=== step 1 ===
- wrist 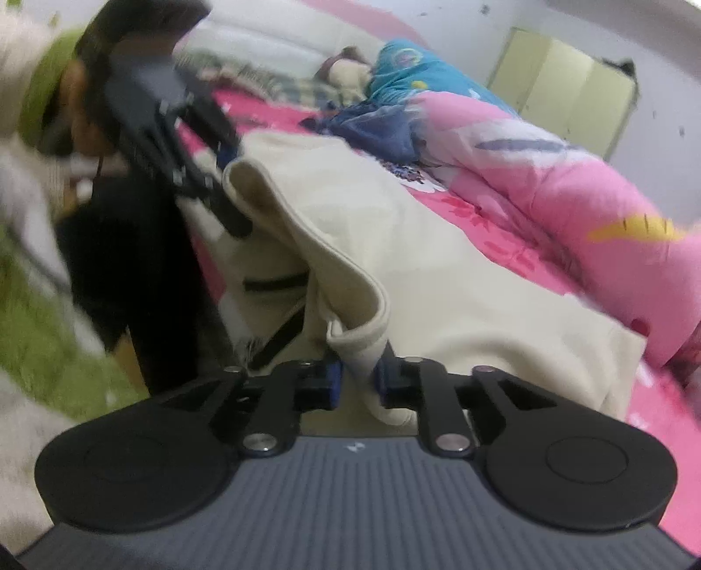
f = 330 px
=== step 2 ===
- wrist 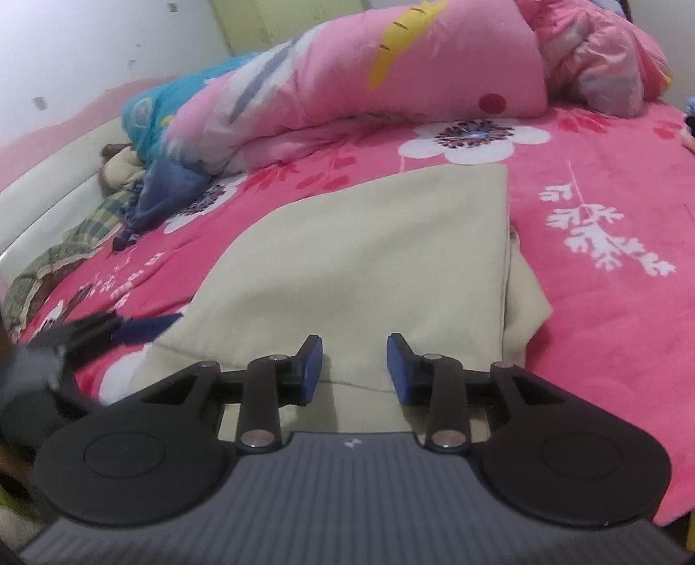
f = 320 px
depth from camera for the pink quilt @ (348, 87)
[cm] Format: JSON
{"result_cm": 51.2}

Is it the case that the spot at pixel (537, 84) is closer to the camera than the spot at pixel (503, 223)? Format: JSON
{"result": false}

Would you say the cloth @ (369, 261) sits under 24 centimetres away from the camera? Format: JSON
{"result": true}

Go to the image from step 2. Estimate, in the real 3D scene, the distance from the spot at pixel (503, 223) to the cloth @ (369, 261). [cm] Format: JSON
{"result_cm": 7.8}

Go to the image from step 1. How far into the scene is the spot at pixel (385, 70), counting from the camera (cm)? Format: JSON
{"result_cm": 107.1}

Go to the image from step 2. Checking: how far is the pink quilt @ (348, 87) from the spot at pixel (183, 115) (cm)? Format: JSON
{"result_cm": 45.9}

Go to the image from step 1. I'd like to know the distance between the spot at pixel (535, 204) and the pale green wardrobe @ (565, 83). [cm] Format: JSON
{"result_cm": 198.1}

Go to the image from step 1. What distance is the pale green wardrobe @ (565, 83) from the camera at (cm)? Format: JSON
{"result_cm": 169.1}

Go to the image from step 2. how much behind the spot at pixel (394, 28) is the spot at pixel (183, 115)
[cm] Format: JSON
{"result_cm": 27.0}

